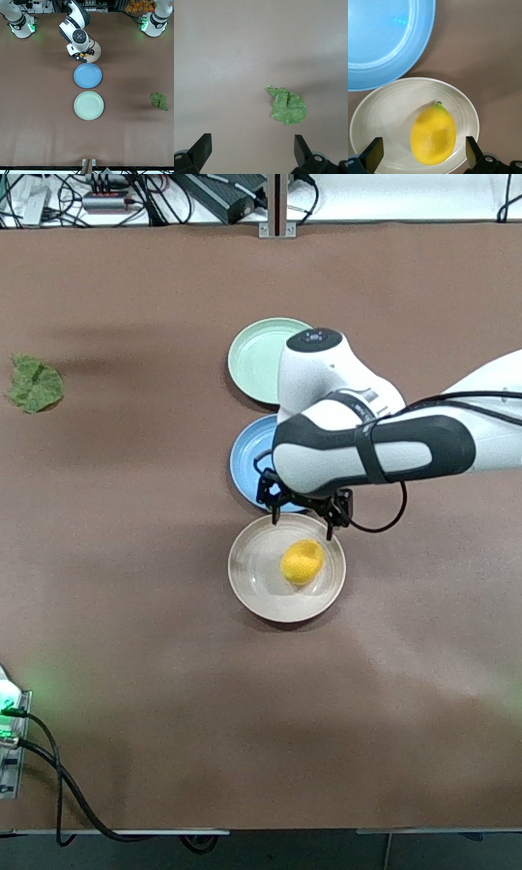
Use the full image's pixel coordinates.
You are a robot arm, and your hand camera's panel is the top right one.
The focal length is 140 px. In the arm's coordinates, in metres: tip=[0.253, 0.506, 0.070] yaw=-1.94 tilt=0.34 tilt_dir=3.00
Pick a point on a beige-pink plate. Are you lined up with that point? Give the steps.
Beige-pink plate: at (364, 112)
Spot straight below the gripper: (423, 117)
Offset right in the picture ≈ -0.086 m
Offset up in the picture ≈ 0.004 m
Picture right, in the arm's axes = (cos(yaw), sin(yaw)) = (cos(-1.94), sin(-1.94)) = (-0.361, -0.933)
Picture up, in the arm's axes = (-sin(yaw), cos(yaw)) = (0.933, -0.361)
Move = offset right · picture right + offset up · picture up = -0.086 · (-0.361, -0.933) + 0.004 · (0.933, -0.361) = (0.035, 0.079) m
Goal = tip + move = (0.253, 0.506) + (0.035, 0.079) = (0.288, 0.585) m
Distance to move = √(0.035² + 0.079²) = 0.086 m
Lined up (within 0.02 m)? 0.086 ≥ 0.02, so no
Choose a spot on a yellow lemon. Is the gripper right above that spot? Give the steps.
Yellow lemon: at (434, 135)
Spot straight below the gripper: (423, 117)
Offset right in the picture ≈ 0.013 m
Offset up in the picture ≈ -0.013 m
Picture right, in the arm's axes = (cos(yaw), sin(yaw)) = (cos(-1.94), sin(-1.94)) = (-0.361, -0.933)
Picture up, in the arm's axes = (-sin(yaw), cos(yaw)) = (0.933, -0.361)
Move = offset right · picture right + offset up · picture up = 0.013 · (-0.361, -0.933) + (-0.013) · (0.933, -0.361) = (-0.017, -0.007) m
Goal = tip + move = (0.253, 0.506) + (-0.017, -0.007) = (0.236, 0.499) m
Distance to move = √((-0.017)² + (-0.007)²) = 0.018 m
Lined up (within 0.02 m)? 0.018 < 0.02, so yes
